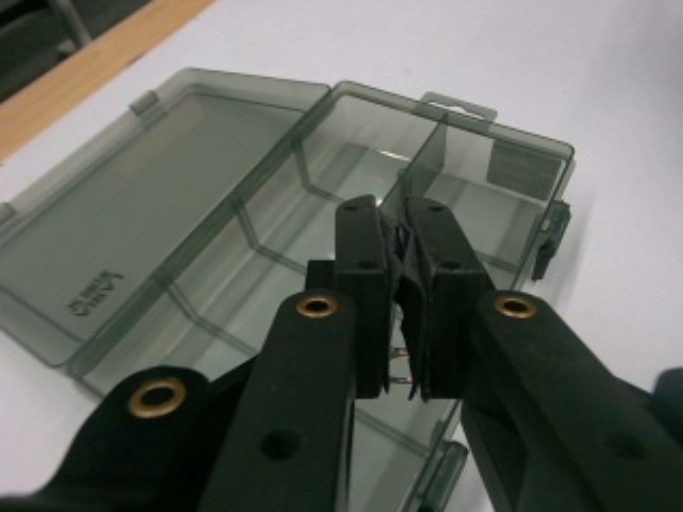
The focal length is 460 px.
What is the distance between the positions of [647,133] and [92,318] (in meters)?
0.319

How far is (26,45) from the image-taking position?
66.58 inches

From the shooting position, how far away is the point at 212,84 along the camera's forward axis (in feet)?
1.056

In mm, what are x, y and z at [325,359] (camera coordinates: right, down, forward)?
(-2, 15, 67)

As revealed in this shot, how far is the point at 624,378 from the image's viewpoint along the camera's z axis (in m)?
0.187

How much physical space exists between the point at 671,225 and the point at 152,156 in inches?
11.76

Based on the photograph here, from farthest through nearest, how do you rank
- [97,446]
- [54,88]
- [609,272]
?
1. [54,88]
2. [609,272]
3. [97,446]

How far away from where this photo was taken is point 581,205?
0.795ft

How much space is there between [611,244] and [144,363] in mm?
231

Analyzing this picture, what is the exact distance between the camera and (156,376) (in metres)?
0.065

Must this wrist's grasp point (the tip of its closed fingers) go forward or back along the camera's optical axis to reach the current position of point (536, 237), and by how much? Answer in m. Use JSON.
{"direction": "forward", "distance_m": 0.079}

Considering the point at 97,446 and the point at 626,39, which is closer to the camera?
the point at 97,446

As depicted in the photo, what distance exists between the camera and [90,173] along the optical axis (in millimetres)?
292

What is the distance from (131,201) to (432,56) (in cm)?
23.0

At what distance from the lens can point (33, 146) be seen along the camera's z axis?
1.068ft

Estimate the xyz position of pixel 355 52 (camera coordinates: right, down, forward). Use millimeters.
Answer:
(11, -155, 352)

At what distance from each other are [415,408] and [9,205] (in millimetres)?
256

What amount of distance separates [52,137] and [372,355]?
33.3cm

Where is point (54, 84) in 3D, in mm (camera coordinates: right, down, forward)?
(-241, -144, 395)

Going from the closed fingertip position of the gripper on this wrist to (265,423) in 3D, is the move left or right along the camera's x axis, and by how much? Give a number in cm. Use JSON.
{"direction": "left", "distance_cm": 2.3}

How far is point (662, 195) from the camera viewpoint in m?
0.240

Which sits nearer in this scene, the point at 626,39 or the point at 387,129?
the point at 387,129

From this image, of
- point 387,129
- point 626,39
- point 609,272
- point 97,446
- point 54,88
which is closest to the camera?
point 97,446

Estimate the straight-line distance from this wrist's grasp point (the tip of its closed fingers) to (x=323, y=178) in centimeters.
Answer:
17.0

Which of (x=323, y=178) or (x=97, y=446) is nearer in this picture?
(x=97, y=446)

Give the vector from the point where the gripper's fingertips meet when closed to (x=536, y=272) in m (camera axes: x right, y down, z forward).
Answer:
(0.077, 0.005, 0.101)

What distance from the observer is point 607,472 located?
48mm
